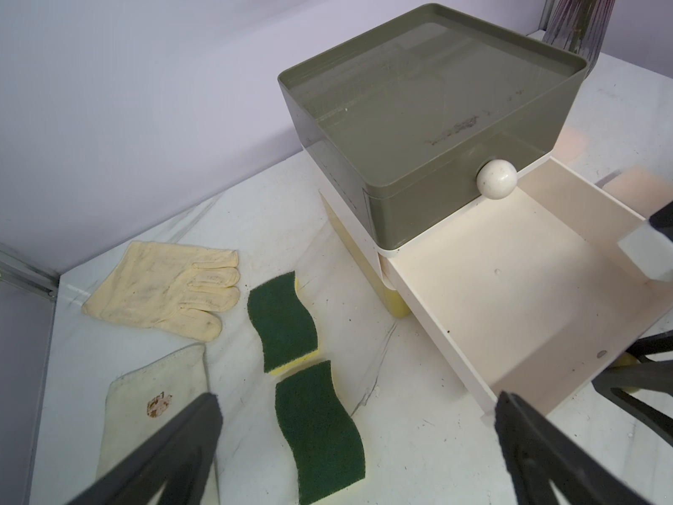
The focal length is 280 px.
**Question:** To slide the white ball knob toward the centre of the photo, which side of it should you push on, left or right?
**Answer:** Right

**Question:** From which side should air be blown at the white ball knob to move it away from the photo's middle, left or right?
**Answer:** Left

